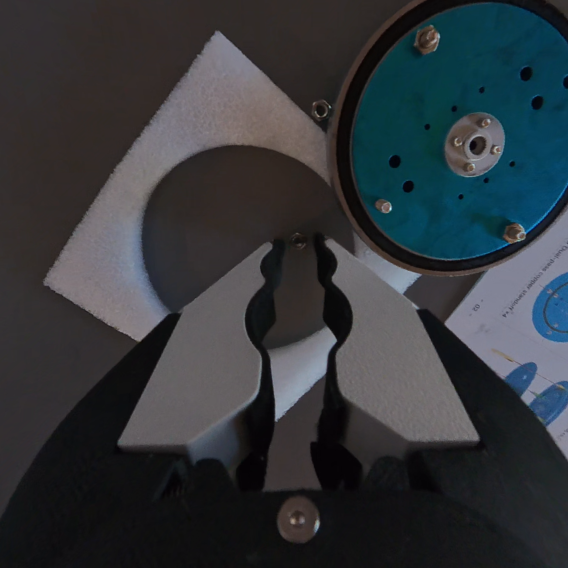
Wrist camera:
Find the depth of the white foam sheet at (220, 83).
12.0 centimetres.
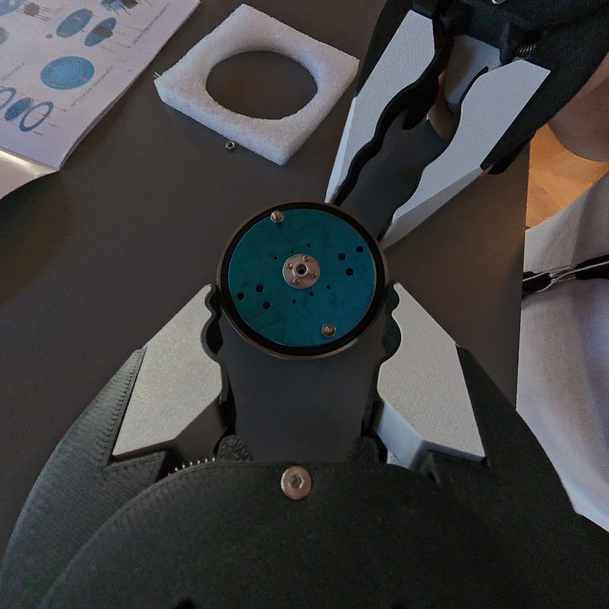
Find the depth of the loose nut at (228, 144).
19.3 centimetres.
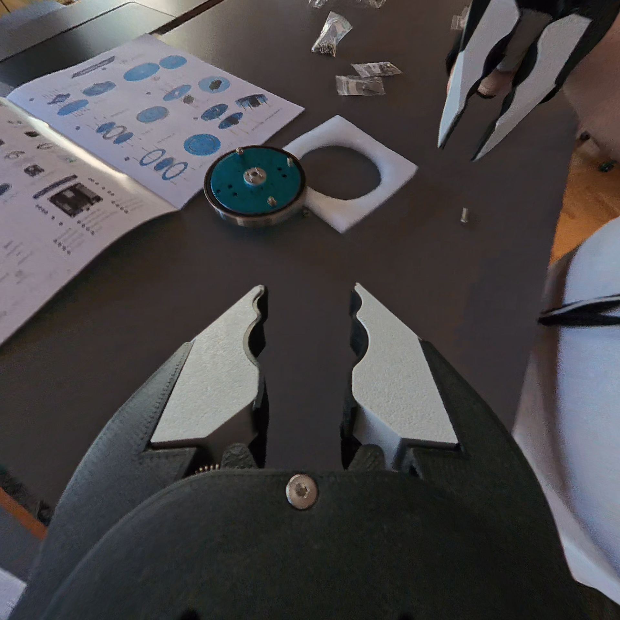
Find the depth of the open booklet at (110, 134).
28.8 centimetres.
